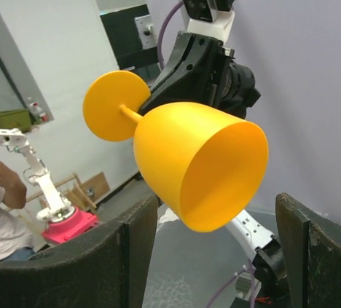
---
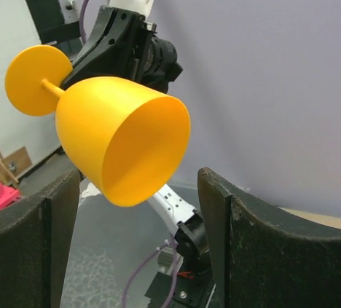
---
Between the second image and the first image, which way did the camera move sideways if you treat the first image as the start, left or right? right
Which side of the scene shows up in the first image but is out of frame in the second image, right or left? left
